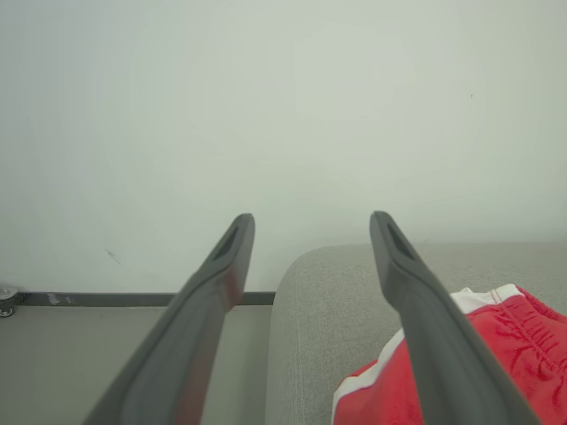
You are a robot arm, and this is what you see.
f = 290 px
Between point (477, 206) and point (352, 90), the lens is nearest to point (352, 90).
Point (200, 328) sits 0.071 m from the camera.
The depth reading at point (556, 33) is 0.561 m.
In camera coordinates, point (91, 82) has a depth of 0.628 m.
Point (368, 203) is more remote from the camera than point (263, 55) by 0.141 m.
